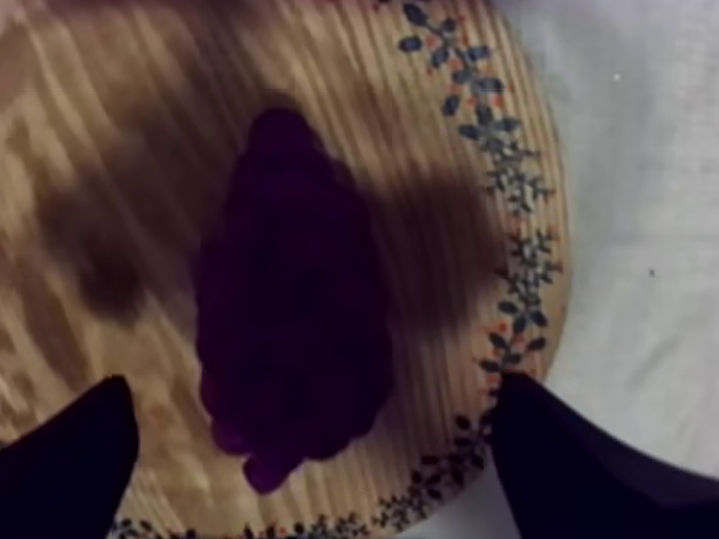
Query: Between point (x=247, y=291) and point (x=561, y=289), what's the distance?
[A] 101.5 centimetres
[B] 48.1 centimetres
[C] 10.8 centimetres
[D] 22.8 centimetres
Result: C
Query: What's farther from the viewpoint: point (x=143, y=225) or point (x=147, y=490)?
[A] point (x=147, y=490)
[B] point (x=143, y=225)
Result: A
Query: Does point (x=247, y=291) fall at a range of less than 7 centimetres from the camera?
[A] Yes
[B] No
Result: B
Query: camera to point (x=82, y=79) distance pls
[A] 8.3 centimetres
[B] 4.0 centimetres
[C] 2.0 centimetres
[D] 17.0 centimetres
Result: D
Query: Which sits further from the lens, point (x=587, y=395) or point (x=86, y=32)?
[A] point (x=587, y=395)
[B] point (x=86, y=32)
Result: A
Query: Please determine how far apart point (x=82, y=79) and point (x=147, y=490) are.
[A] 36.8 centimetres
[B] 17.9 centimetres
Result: B
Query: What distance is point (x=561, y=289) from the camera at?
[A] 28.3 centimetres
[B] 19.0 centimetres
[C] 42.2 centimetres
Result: B
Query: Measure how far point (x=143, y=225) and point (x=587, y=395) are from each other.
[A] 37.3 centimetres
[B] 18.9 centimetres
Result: B
